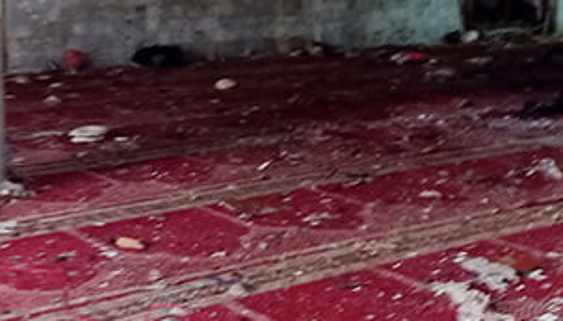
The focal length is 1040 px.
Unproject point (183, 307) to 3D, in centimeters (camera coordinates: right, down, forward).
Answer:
(-37, 56, 396)

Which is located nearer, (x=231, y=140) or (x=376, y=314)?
(x=376, y=314)

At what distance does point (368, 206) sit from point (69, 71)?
674 cm

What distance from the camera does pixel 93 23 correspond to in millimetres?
11828

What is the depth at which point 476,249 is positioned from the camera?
4714 millimetres

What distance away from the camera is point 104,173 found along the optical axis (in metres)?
6.30

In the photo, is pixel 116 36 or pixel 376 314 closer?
pixel 376 314

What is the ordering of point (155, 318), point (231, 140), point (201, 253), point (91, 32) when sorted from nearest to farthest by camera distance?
point (155, 318)
point (201, 253)
point (231, 140)
point (91, 32)

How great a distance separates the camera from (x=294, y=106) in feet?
29.1

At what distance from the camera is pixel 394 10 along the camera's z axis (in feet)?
48.2

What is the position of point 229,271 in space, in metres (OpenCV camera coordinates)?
(-0.22, 0.47, 4.41)

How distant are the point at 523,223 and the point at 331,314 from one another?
5.42 ft

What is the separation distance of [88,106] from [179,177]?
10.1ft

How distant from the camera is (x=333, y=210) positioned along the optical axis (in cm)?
543

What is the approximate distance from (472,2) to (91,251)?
1216cm

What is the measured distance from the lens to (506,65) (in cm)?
1207

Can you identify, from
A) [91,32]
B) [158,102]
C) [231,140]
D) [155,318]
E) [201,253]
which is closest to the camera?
[155,318]

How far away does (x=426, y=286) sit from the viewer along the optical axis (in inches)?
165

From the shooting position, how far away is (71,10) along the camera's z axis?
38.2 feet

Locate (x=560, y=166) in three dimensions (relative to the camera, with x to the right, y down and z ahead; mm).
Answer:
(1720, 33, 6436)

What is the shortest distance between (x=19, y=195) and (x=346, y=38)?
29.6 feet

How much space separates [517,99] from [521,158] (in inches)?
105

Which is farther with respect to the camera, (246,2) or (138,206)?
(246,2)
